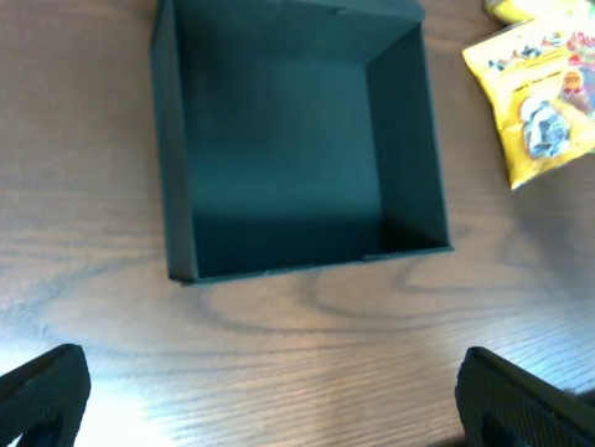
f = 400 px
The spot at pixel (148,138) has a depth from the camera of 29.6 centimetres.
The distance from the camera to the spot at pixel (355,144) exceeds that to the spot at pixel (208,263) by 6.7 centimetres.
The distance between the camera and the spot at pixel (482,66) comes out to 43.1 centimetres.
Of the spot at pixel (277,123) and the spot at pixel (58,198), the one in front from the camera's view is the spot at pixel (58,198).
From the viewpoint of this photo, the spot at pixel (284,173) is 34.2 centimetres away.
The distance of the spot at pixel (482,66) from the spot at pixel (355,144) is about 17.6 centimetres.
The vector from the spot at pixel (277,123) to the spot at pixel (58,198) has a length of 17.9 centimetres.
